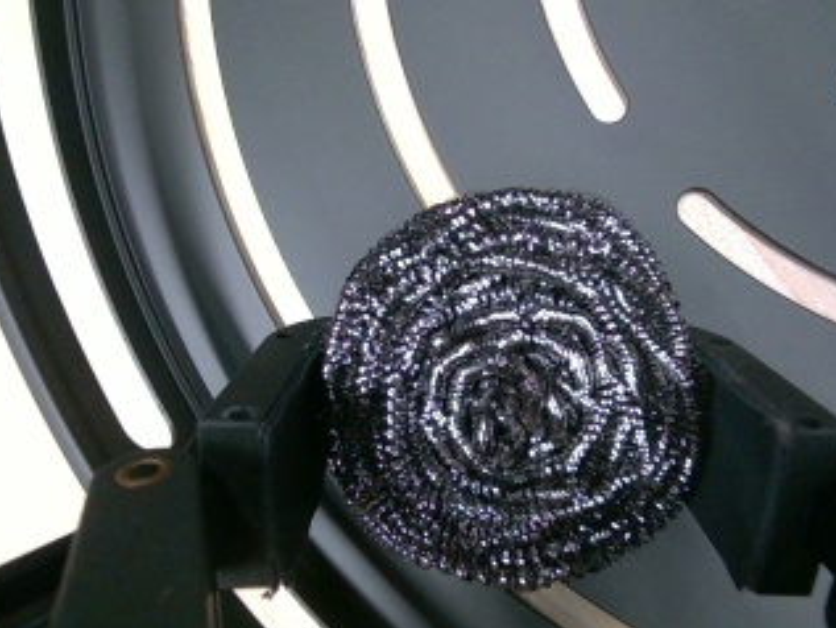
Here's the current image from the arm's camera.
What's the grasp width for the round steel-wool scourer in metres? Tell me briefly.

It measures about 0.051 m.

